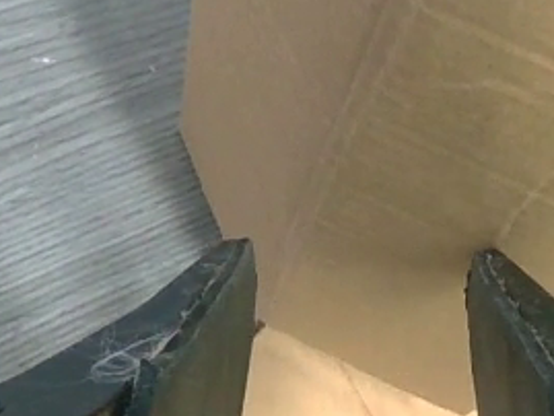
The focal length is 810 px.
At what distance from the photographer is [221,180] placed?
8.35 inches

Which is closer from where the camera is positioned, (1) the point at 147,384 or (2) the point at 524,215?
(1) the point at 147,384

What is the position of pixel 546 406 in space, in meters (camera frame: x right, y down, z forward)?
(0.028, 0.021, 0.082)

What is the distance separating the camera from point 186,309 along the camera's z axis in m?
0.111

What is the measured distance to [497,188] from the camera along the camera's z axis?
12.8cm

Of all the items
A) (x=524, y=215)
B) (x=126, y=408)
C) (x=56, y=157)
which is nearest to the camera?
(x=126, y=408)

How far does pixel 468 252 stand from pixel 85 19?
0.475 ft

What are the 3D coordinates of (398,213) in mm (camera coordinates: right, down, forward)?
(22, 1, 144)

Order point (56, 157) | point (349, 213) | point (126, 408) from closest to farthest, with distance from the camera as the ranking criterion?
point (126, 408) → point (349, 213) → point (56, 157)

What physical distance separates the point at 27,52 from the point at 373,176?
0.439 feet

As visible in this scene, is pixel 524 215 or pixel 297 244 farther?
pixel 297 244

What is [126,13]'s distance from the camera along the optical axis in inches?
9.59

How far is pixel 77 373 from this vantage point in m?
0.090

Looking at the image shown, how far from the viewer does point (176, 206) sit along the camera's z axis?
235 mm

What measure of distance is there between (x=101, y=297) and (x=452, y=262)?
10.9 cm

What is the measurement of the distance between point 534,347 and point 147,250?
0.152 m

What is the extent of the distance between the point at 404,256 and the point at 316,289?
0.033 meters

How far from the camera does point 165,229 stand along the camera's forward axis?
0.233 metres

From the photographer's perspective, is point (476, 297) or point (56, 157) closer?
point (476, 297)

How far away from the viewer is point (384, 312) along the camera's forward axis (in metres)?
0.180

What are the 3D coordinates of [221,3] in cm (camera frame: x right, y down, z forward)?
(-1.1, -4.1, 16.3)

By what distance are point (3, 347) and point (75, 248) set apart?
0.030m

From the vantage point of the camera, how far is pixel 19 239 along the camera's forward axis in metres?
0.221
